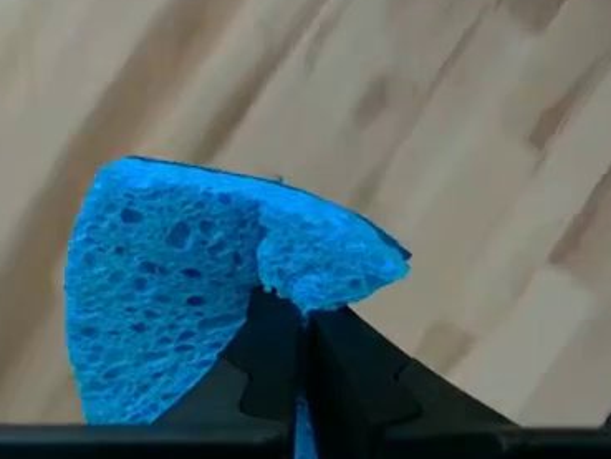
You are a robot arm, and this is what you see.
Give me the range from the camera to pixel (398, 166). Give it in cm. Digits only.
Answer: 37.5
what depth is the blue sponge at (173, 287) at
Give it in cm. Digits only.
Answer: 10.7
How far off is pixel (221, 30) from whoever took this picture? Give it in cm. Digits only.
Answer: 36.3
What's the distance to pixel (101, 9) from the camera position? Give it in cm. Digits only.
Answer: 35.4
How far is it from pixel (101, 9) over to the blue sponge at (173, 287)? Give it in cm. Digits only.
Answer: 31.7
